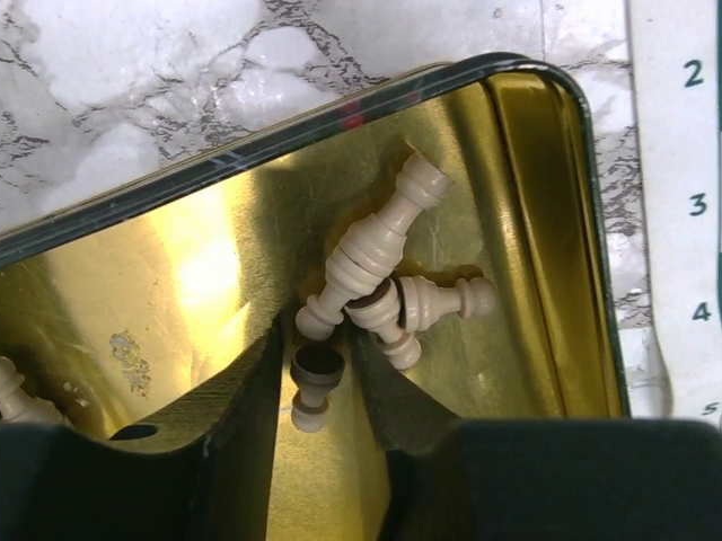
- distance camera the cream pawn located at 314,389
- approximately 14 cm
- distance camera the spot at pixel 63,293
- approximately 14 cm
- distance camera the spot at pixel 386,374
- approximately 10 cm
- distance camera the spot at pixel 668,56
- approximately 13 cm
- distance camera the spot at pixel 284,319
- approximately 15 cm
